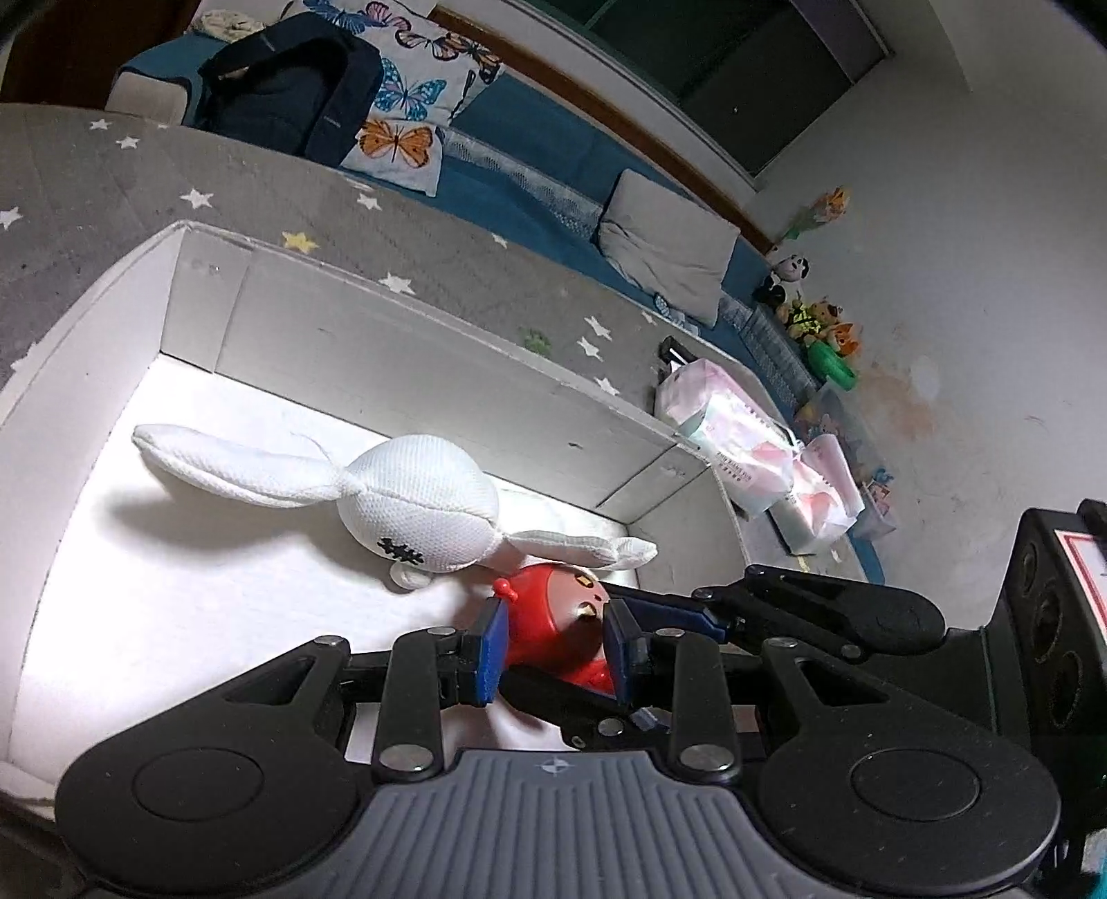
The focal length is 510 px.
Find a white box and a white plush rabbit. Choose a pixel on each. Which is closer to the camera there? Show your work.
White box: pixel (144, 588), depth ~ 12.5 cm
White plush rabbit: pixel (416, 501), depth ~ 16.7 cm
Compare the depths: 12.5 < 16.7
Closer to the camera: white box
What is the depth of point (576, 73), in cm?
171.2
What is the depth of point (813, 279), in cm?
218.8
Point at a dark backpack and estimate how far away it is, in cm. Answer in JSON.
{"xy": [305, 92], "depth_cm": 73.0}
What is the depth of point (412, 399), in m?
0.214
